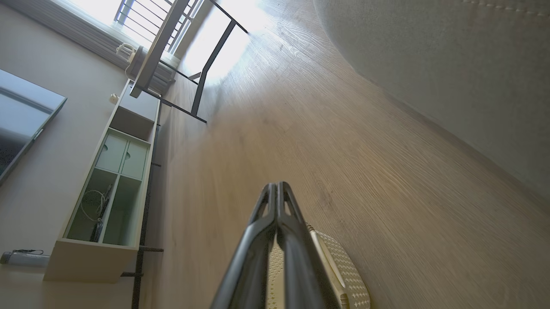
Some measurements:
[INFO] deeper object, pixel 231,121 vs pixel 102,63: Pixel 102,63.
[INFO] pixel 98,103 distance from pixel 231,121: 2010 mm.
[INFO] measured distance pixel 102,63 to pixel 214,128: 2682 mm.
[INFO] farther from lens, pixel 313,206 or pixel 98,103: Pixel 98,103.
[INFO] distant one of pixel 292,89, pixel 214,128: Pixel 214,128.
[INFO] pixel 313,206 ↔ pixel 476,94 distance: 452 mm.
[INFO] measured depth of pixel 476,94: 199 mm.
